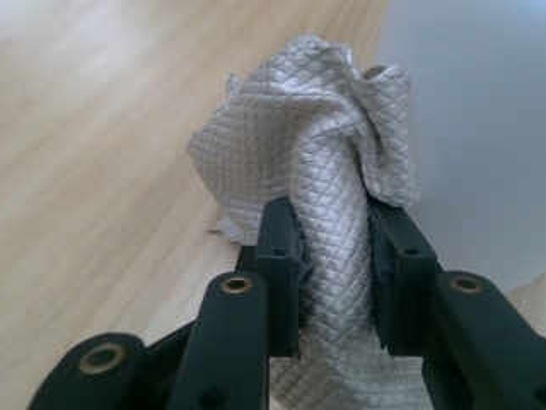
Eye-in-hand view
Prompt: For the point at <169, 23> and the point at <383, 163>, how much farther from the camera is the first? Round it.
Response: 14 cm

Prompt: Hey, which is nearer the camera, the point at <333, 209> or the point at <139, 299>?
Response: The point at <333, 209>

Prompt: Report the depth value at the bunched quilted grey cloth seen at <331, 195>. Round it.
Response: 8 cm

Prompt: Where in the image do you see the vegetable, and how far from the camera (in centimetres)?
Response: The camera can't see the vegetable from here.

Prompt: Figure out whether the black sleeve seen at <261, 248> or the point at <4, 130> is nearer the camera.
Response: I don't see the black sleeve anywhere in the frame.

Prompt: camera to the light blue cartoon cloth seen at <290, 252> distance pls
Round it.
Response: No light blue cartoon cloth in view, so I can't say.

